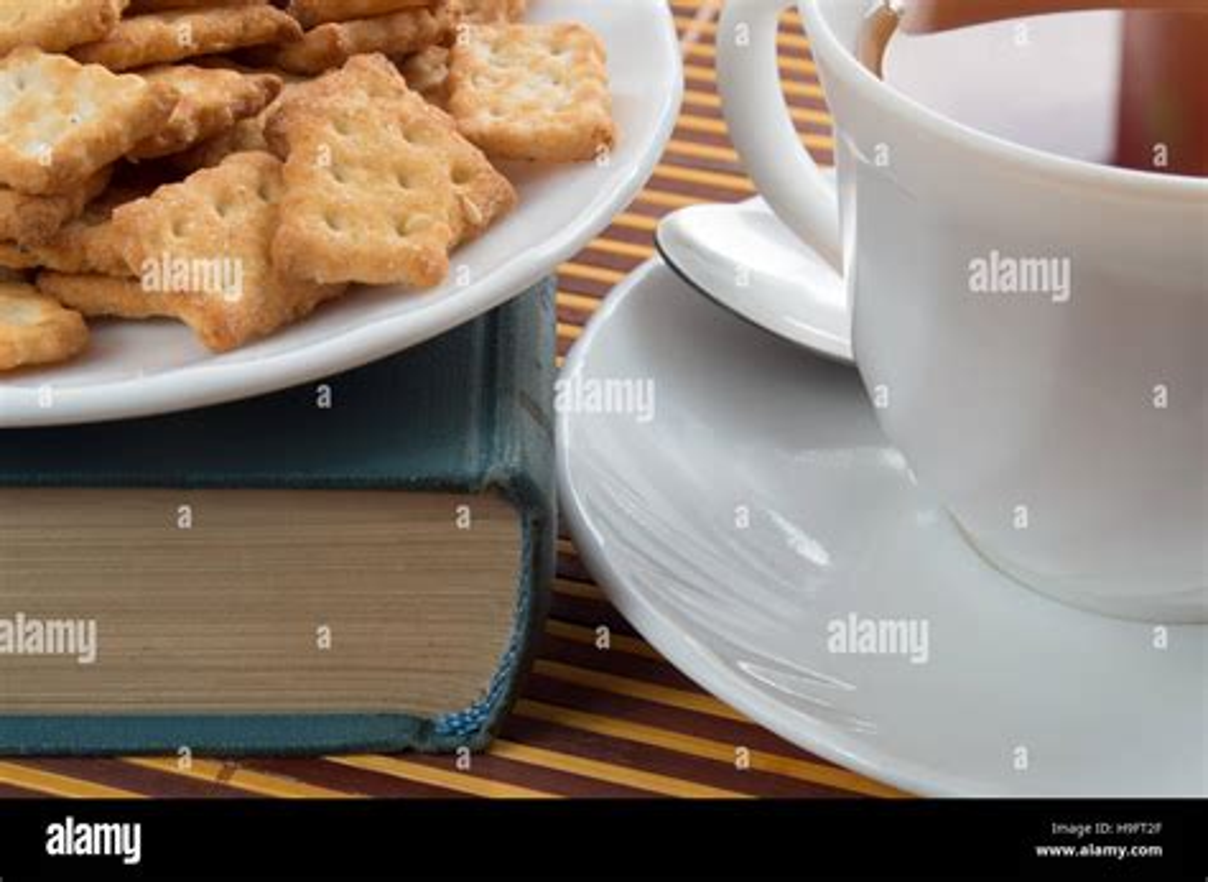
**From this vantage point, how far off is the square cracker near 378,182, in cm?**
Around 48.5 centimetres

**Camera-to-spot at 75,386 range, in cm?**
Around 44.8 centimetres

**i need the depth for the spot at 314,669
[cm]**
Around 47.5 centimetres

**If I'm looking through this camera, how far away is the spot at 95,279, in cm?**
Around 46.7 centimetres

